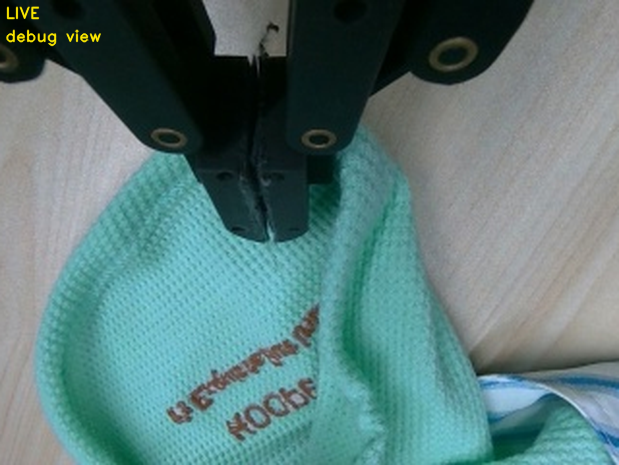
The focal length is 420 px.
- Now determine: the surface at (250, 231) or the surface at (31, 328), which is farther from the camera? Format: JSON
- {"result": "surface at (31, 328)"}
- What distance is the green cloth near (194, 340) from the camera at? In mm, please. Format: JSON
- {"result_mm": 132}
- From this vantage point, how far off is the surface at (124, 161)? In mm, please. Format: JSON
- {"result_mm": 118}
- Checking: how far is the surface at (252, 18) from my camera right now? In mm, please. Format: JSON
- {"result_mm": 93}
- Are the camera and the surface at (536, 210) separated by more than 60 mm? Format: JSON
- {"result": true}
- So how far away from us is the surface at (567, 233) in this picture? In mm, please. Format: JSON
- {"result_mm": 110}
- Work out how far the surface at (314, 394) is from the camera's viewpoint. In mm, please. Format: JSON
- {"result_mm": 115}
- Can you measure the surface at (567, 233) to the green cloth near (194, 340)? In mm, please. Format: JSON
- {"result_mm": 112}
